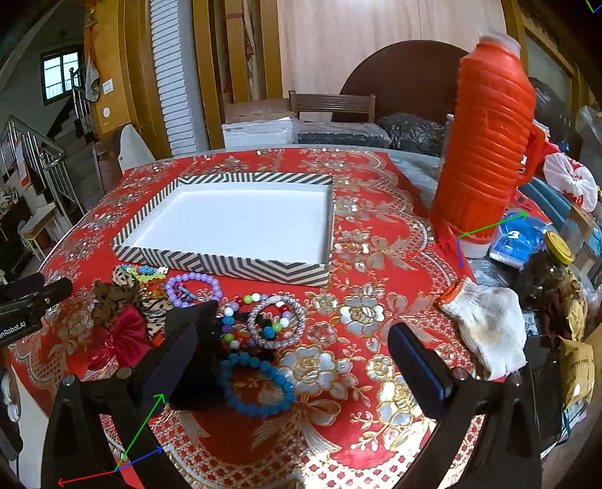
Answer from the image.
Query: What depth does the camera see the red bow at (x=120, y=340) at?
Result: Approximately 0.185 metres
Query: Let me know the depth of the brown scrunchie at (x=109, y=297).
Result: Approximately 0.195 metres
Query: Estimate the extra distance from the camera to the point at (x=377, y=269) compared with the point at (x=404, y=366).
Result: Approximately 0.187 metres
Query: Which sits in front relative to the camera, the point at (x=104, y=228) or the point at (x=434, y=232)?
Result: The point at (x=434, y=232)
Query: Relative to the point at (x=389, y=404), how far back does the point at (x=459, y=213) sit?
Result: Approximately 0.104 metres
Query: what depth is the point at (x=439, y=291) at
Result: Approximately 0.239 metres
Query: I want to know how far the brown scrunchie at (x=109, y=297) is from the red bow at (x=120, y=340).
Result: Approximately 0.050 metres
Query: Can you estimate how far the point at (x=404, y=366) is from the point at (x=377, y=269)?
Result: Approximately 0.199 metres
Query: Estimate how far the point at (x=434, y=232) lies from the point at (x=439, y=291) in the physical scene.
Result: Approximately 0.111 metres
